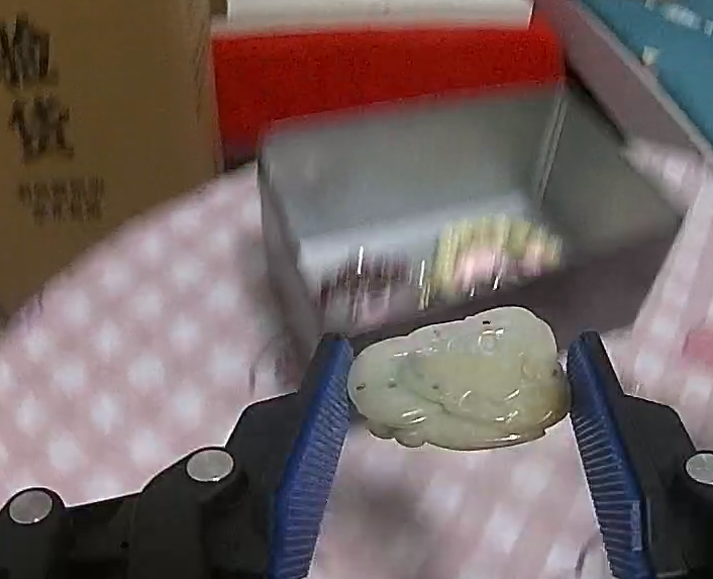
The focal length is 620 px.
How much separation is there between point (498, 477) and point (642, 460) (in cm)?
14.6

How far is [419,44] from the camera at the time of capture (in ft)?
3.898

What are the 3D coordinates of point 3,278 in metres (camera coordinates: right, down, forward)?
(-0.649, 0.004, 1.014)

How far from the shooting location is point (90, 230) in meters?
0.956

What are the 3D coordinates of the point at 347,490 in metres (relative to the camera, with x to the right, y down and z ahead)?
(-0.005, 0.072, 0.218)

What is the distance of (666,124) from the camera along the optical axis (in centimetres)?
97.5

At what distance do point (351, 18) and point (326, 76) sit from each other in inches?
5.04

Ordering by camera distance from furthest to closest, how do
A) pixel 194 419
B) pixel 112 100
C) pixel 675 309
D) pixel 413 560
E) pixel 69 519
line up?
pixel 112 100
pixel 675 309
pixel 194 419
pixel 413 560
pixel 69 519

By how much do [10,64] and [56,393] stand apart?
0.679 metres

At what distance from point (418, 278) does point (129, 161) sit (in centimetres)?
72.3

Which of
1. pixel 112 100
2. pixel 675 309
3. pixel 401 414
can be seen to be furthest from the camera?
pixel 112 100

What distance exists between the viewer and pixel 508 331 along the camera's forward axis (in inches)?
5.22

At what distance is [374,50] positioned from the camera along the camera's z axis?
117.9cm

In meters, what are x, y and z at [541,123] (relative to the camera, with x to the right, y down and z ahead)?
(0.087, -0.077, 0.277)

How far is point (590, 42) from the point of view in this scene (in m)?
1.192

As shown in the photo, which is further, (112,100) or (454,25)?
(454,25)

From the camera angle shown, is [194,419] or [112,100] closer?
[194,419]

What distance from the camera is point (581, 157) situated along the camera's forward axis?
26.8 centimetres

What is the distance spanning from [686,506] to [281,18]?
1.236 metres

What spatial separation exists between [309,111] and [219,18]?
0.274 m

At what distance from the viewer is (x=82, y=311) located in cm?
26.5

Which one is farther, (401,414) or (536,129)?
(536,129)

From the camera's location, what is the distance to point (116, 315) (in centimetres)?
26.5
